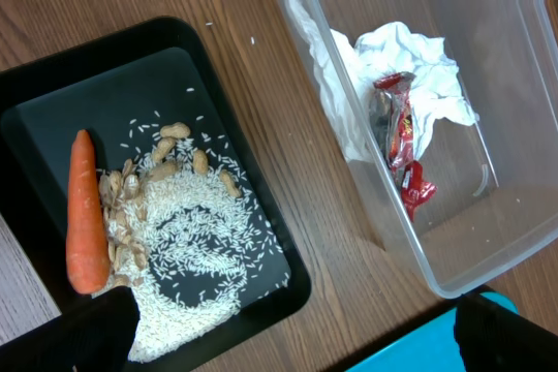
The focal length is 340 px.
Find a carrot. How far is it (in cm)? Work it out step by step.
Pixel: (88, 264)
Edges: (75, 139), (91, 292)
Size in pixels = √((91 - 75)² + (292 - 139)²) = 154 px
Physical size ≈ 12.7 cm
Distance = focal length × physical size / size in pixels = 340 × 12.7 / 154 = 28.0 cm
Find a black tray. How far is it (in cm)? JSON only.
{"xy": [20, 177], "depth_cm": 27.3}
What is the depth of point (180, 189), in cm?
30.5
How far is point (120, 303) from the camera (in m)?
0.087
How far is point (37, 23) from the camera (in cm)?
27.2
